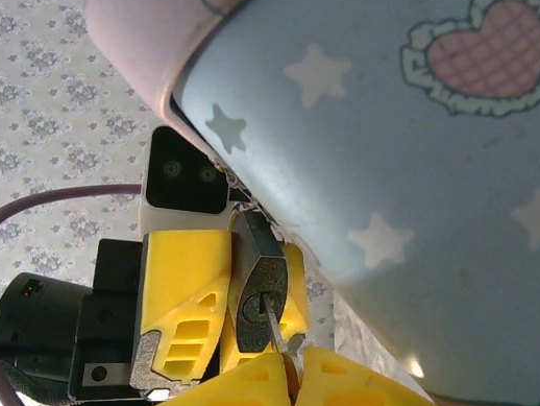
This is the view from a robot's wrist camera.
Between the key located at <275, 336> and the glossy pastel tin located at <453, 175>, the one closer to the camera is the glossy pastel tin.
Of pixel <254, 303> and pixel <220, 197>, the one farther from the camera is pixel <220, 197>.
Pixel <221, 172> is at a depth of 8 inches.
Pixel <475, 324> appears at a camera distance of 2 inches.
